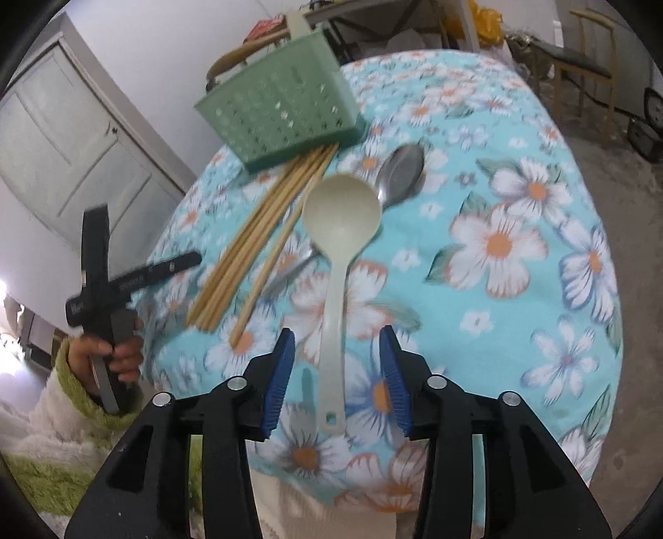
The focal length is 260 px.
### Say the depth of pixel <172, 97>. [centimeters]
105.9 centimeters.

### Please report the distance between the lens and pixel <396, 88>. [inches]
11.4 inches.

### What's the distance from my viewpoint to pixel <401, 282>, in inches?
5.9 inches.

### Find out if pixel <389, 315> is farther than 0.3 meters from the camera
No.

